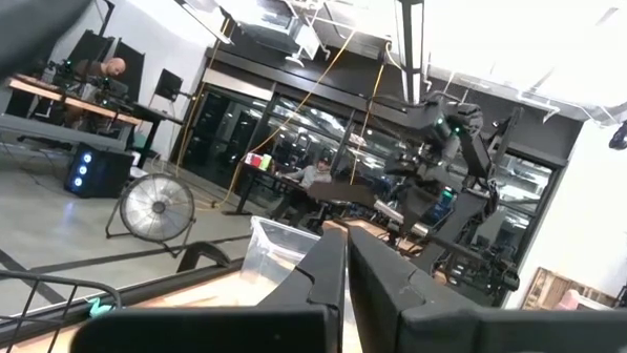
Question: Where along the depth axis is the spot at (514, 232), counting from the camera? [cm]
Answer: Close to 433.2 cm.

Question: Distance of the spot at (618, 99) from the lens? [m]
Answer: Its depth is about 3.742 m.

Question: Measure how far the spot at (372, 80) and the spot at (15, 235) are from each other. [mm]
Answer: About 4250 mm, straight-line.

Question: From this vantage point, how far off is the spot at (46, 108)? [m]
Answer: Close to 2.955 m.

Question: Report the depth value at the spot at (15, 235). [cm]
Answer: 210.5 cm.

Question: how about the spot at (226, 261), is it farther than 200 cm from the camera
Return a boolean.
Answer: false

